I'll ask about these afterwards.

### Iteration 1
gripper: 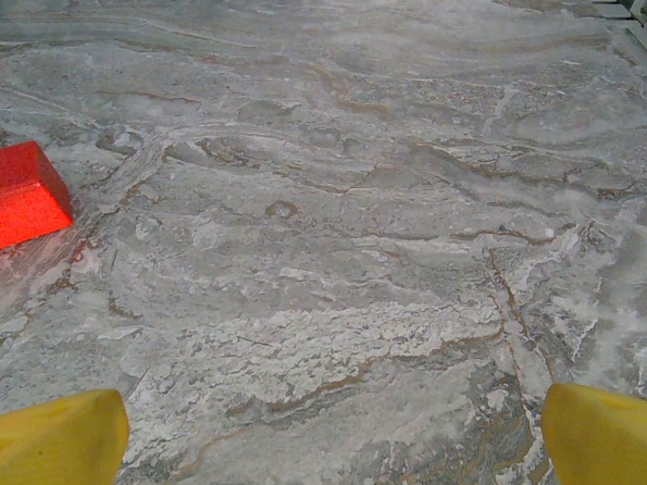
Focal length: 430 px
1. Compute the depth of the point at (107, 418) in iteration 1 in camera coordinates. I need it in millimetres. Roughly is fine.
88 mm
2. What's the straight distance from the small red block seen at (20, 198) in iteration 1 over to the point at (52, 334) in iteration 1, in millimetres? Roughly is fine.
58 mm

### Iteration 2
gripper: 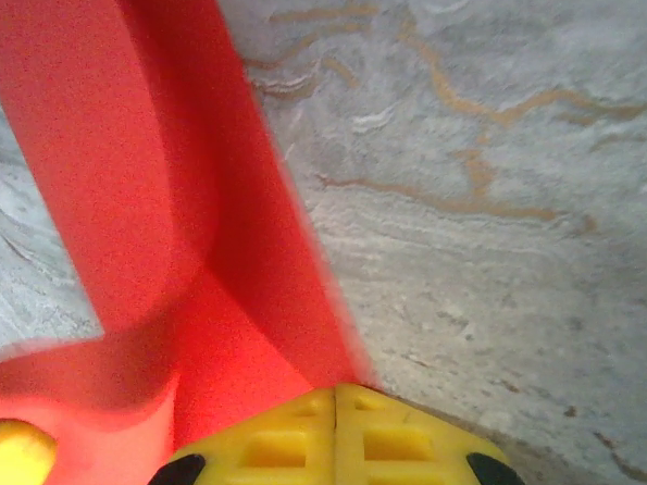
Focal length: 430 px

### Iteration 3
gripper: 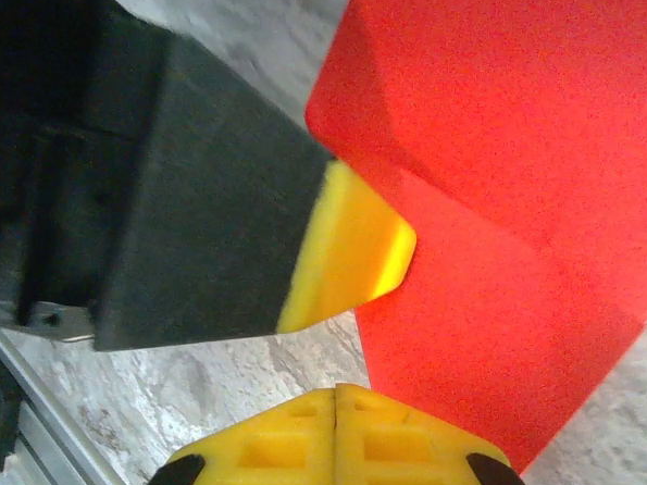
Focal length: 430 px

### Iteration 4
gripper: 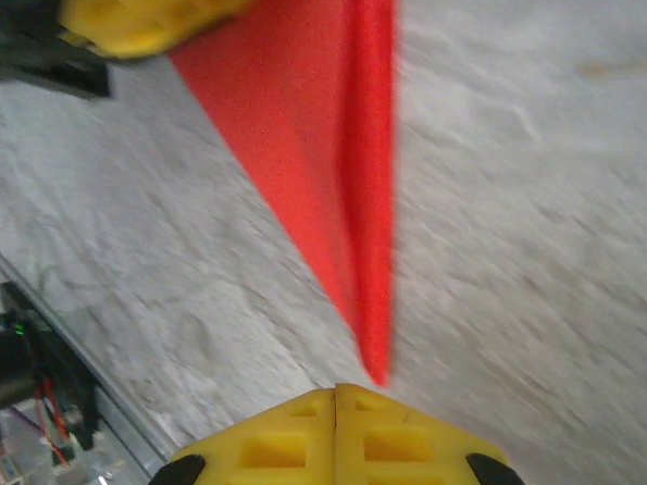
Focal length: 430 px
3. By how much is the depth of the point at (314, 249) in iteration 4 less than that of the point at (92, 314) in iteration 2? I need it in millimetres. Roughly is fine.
29 mm
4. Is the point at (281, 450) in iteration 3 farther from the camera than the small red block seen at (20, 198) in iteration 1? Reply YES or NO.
NO
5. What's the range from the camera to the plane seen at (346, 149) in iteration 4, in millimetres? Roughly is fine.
110 mm
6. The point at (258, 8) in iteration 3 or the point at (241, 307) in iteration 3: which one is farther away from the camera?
the point at (258, 8) in iteration 3
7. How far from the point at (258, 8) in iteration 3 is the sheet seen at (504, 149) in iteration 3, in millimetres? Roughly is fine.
91 mm
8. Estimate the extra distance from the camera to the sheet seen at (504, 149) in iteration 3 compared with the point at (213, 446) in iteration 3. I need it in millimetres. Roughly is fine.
30 mm
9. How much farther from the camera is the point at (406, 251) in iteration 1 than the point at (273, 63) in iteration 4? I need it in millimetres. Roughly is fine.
66 mm
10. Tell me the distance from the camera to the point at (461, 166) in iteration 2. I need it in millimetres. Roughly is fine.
69 mm
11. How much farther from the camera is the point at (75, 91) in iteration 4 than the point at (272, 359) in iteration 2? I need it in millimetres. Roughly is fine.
37 mm
